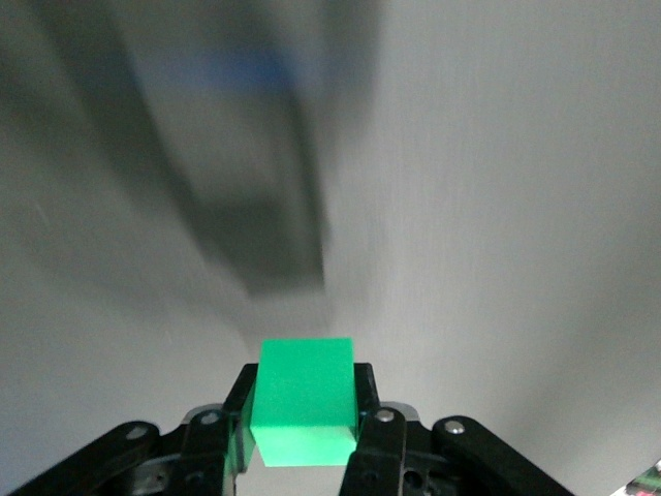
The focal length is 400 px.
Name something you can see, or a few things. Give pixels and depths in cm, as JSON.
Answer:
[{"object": "green cube", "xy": [305, 399], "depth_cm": 13.1}]

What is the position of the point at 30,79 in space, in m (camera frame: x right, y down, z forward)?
(-0.085, -0.049, 0.111)

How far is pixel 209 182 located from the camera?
0.456 feet

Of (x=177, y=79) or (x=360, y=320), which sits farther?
(x=360, y=320)

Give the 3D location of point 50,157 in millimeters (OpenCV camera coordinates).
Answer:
(-91, -30, 127)

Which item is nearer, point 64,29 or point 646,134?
point 64,29

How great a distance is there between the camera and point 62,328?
0.183m

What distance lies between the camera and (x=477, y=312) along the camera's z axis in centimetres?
20.7

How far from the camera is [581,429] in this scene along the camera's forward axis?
335 mm

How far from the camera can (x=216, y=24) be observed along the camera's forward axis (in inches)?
4.20

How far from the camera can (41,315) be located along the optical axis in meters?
0.176

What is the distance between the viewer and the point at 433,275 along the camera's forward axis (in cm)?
18.4

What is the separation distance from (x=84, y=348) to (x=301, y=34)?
0.178 m

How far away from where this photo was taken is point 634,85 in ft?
0.427

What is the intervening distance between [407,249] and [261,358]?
2.94 inches

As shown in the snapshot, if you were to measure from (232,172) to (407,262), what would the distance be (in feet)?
0.276

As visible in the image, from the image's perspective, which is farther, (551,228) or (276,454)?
(551,228)

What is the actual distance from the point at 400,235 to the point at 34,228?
0.138m
